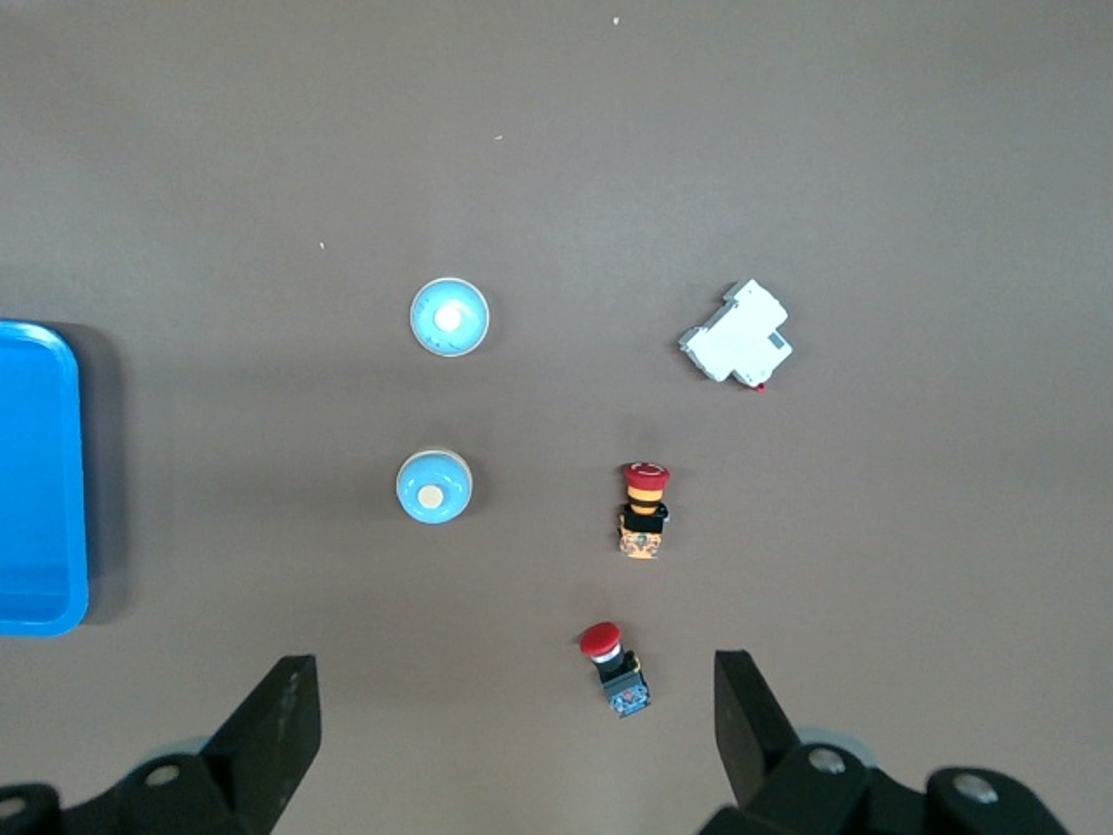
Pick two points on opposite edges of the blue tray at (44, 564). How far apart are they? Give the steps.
Physical size ≈ 26.1 cm
Edge pixels: (44, 327), (44, 635)
Apparent size = 635 - 327 = 308 px
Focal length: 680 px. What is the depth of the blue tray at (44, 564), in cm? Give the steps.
Depth = focal length × physical size / apparent size = 680 × 26.1 / 308 = 57.6 cm
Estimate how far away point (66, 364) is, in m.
0.53
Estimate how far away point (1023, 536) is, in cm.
61.2
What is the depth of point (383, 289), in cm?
55.5
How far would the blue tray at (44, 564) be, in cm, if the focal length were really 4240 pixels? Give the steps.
Depth = focal length × physical size / apparent size = 4240 × 26.1 / 308 = 359.3 cm
